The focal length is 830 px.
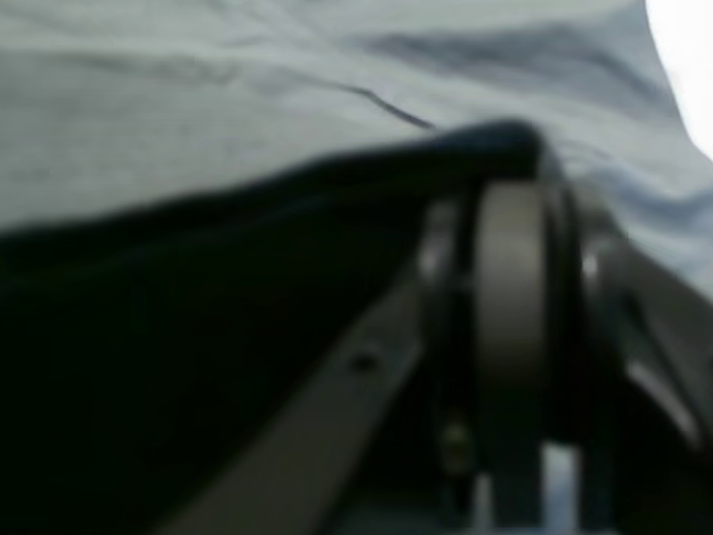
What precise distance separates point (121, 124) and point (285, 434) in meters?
0.191

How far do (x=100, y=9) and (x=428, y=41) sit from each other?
10.5 centimetres

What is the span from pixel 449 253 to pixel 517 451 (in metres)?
0.025

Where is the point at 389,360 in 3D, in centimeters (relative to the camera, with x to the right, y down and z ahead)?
(0.4, 1.0, 8.6)

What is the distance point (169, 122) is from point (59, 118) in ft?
0.090

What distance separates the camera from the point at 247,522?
0.066 metres

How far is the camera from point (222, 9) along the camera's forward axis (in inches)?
11.89

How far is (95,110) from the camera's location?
0.252m

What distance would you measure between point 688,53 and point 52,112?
0.257 meters

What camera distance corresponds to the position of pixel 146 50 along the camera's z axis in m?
0.275

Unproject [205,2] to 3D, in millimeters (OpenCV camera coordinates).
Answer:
(-49, -91, 304)

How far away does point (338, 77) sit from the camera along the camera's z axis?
0.916 feet

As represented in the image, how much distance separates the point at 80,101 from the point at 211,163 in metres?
0.044

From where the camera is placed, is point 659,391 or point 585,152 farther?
point 585,152

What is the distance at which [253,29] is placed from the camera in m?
0.297

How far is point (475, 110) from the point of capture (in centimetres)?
27.1

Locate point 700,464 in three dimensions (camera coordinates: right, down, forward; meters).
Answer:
(0.031, 0.018, 0.069)

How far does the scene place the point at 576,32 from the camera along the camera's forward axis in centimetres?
29.9

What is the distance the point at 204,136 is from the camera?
0.817ft
